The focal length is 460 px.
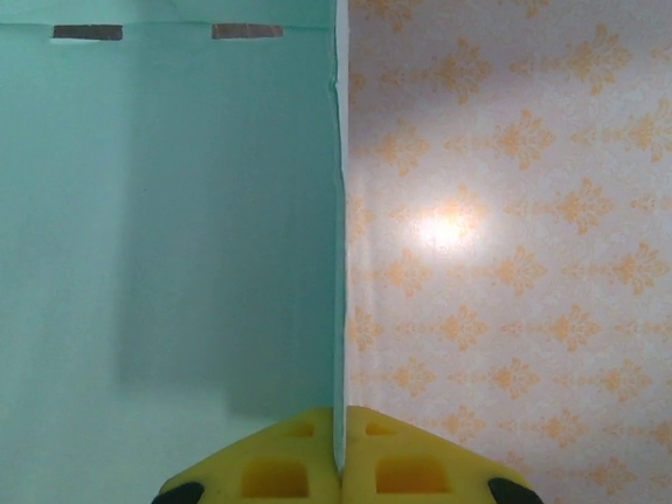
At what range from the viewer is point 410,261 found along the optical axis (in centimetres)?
52.6

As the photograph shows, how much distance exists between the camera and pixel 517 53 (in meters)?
0.43

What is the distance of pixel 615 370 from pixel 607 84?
0.32 m

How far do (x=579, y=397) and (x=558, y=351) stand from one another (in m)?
0.07

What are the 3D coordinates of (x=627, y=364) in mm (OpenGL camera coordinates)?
(338, -130, -522)

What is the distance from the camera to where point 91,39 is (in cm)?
12.4

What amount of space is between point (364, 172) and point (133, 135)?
1.284 feet

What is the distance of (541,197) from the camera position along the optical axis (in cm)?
47.6

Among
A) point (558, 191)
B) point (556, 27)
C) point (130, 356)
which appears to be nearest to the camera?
point (130, 356)

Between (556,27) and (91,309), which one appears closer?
(91,309)

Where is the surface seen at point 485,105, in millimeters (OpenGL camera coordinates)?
(150, 146, -455)

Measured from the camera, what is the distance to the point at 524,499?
0.195 ft

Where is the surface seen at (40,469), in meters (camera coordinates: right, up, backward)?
(-0.070, -0.051, -0.107)

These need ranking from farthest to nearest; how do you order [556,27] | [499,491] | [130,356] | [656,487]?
[656,487] → [556,27] → [130,356] → [499,491]

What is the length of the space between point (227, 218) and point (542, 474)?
0.64 m

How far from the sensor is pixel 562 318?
1.698ft

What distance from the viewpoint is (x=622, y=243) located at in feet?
1.57

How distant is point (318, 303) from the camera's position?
0.11m

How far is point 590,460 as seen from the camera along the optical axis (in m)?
0.57

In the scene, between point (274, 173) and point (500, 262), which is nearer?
point (274, 173)

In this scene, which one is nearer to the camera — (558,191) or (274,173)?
(274,173)

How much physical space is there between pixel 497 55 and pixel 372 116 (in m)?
0.13

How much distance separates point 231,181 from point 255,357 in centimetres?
4.4
